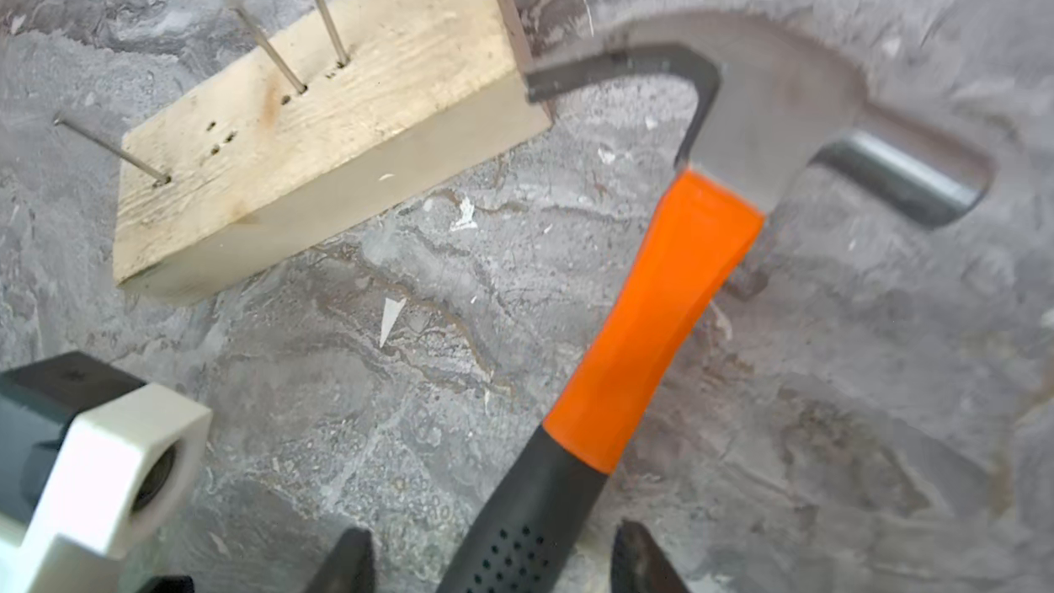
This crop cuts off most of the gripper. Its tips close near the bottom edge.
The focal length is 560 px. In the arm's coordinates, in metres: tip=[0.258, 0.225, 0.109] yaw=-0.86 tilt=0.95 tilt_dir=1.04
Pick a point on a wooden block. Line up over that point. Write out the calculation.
Wooden block: pixel (333, 106)
Where the gripper would land: (590, 541)
Offset right in the image ≈ -0.098 m
Offset up in the image ≈ 0.147 m
Image right, in the arm's axes = (cos(yaw), sin(yaw)) = (cos(-0.86), sin(-0.86)) = (0.652, -0.758)
Image up, in the arm's axes = (-sin(yaw), cos(yaw)) = (0.758, 0.652)
Move = offset right × image right + offset up × image up = -0.098 × (0.652, -0.758) + 0.147 × (0.758, 0.652) = (0.048, 0.170) m
Goal = tip + move = (0.258, 0.225) + (0.048, 0.170) = (0.306, 0.395) m
Length of the move = √(0.048² + 0.170²) = 0.177 m
Lined up to begin with (within 0.02 m)? 0.177 ≥ 0.02, so no
